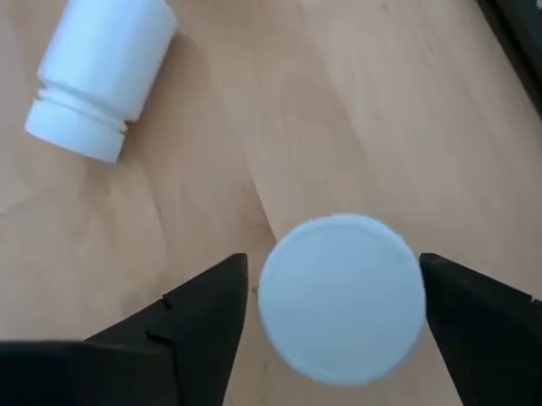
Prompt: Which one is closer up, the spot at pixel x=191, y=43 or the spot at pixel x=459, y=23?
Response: the spot at pixel x=459, y=23

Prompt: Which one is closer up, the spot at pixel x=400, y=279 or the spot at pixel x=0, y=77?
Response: the spot at pixel x=400, y=279

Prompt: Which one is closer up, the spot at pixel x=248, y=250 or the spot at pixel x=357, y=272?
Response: the spot at pixel x=357, y=272

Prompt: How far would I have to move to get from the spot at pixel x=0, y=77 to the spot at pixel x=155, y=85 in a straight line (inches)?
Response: approximately 3.7 inches

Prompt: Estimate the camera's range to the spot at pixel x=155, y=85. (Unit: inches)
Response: approximately 6.9 inches

